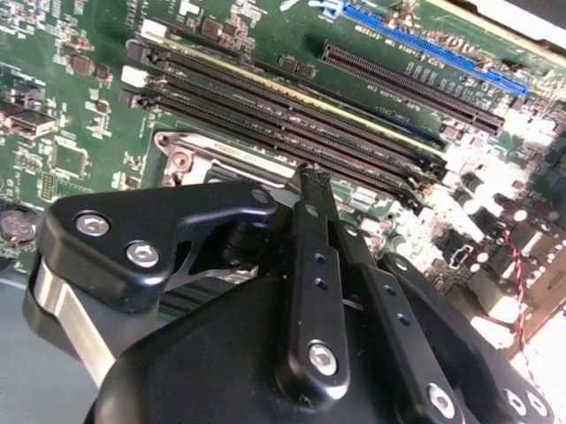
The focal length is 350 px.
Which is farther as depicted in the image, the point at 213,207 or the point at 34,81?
the point at 34,81

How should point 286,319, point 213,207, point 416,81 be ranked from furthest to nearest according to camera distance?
point 416,81 > point 213,207 > point 286,319

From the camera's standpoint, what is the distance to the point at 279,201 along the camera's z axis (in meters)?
0.127

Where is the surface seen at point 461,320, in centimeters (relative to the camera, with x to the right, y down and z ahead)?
(5.2, 3.2, 10.2)

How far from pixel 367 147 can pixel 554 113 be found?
9.0cm

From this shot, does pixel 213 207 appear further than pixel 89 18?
No

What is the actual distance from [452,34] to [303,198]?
2.84 inches

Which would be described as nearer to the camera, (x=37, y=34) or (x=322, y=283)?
(x=322, y=283)

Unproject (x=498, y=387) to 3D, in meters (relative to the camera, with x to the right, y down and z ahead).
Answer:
(0.051, 0.042, 0.081)

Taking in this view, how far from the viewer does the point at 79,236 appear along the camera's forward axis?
68mm

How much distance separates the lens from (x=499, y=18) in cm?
8.9

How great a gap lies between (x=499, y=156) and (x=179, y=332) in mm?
178

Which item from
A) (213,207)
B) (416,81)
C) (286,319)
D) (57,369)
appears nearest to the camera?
(286,319)

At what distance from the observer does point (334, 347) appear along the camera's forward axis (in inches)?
2.63

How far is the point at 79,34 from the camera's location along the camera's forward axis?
0.514 ft

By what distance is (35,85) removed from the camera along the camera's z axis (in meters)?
0.168

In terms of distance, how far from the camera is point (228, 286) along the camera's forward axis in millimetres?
212

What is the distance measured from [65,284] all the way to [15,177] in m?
0.161

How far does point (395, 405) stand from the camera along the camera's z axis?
0.067m

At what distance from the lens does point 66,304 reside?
71 millimetres

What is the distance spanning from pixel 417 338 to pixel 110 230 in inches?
2.83

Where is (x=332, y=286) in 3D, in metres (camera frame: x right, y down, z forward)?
(0.012, 0.018, 0.084)

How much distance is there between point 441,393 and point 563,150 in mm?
167
